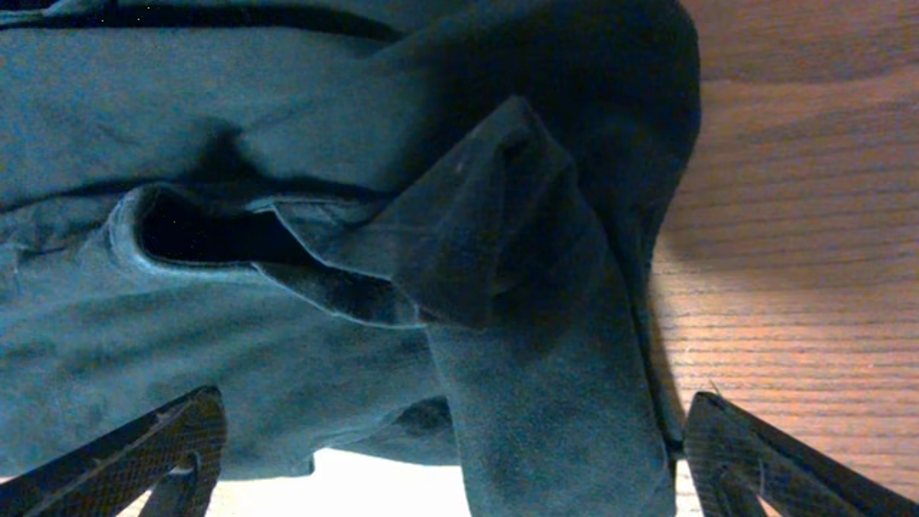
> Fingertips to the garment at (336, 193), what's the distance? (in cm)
8.4 cm
